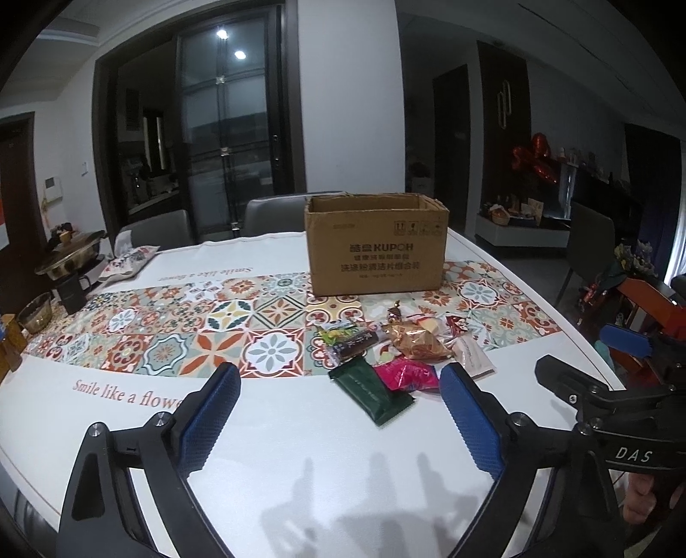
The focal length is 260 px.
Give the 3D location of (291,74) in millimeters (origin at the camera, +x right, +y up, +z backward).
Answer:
(-273, 1222, -1089)

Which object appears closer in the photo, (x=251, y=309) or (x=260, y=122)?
(x=251, y=309)

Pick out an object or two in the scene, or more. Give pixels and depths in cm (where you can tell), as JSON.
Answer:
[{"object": "open cardboard box", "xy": [377, 245], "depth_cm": 41.1}, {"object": "white table", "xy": [300, 451], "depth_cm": 22.2}, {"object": "dark mug", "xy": [71, 292]}, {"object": "golden-brown bag", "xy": [418, 341], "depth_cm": 29.7}, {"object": "dark green packet", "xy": [371, 393], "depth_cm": 26.7}, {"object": "pot", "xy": [71, 253]}]

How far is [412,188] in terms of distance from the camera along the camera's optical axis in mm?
3425

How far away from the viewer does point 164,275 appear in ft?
1.96

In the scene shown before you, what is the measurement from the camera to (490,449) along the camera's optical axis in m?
0.06

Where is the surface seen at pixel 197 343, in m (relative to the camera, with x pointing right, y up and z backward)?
(-0.221, -0.079, -0.363)

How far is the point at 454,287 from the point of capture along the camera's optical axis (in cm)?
46.9

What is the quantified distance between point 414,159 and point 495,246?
6.746ft

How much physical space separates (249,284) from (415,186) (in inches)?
136.38

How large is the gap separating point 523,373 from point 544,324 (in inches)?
5.55

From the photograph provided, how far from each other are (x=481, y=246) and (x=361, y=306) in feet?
8.27

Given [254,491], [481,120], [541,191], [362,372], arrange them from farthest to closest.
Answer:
[541,191], [481,120], [362,372], [254,491]

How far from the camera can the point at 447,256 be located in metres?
0.60

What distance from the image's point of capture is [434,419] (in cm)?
24.3

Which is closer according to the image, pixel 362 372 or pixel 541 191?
pixel 362 372

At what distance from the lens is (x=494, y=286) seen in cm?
46.6

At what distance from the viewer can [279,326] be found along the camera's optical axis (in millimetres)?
395
